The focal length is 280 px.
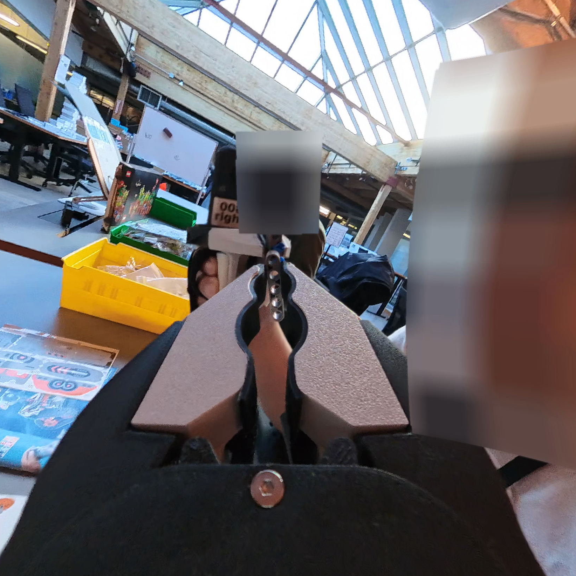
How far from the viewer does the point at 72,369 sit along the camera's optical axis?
0.406m

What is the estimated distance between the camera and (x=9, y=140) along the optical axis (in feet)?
11.354

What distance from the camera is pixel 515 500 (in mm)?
264

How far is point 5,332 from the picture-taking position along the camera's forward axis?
0.412 m

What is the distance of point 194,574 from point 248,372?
41 mm

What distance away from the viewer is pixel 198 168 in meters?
3.669

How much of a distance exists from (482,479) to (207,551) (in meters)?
0.052

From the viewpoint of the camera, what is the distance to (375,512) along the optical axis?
4.7 cm

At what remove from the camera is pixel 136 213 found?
1.220m

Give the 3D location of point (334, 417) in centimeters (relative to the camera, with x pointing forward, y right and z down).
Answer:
(6.6, 1.1, 3.0)

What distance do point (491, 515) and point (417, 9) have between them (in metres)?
6.342

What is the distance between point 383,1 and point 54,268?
6.479 m

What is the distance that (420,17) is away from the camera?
4496 millimetres

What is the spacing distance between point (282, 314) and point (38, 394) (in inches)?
15.75

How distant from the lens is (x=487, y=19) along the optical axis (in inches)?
91.02

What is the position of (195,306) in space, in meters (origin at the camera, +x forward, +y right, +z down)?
(0.248, -0.083, 0.017)

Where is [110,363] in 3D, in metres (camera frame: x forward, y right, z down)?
(0.452, -0.296, 0.126)

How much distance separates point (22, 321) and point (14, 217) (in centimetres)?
59.2
